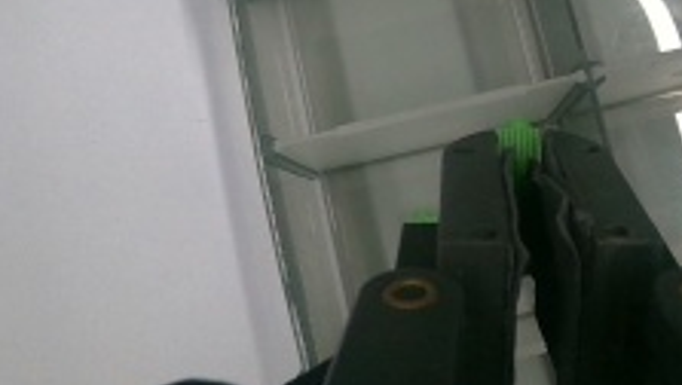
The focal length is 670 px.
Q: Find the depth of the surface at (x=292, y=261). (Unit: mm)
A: 133 mm
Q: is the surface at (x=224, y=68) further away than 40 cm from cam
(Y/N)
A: N
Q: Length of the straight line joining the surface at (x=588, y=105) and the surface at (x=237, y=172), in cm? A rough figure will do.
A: 9 cm
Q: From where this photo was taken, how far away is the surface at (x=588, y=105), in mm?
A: 126 mm
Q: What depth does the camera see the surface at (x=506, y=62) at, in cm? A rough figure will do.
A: 17 cm
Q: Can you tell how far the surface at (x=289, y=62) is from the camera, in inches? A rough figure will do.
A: 7 in
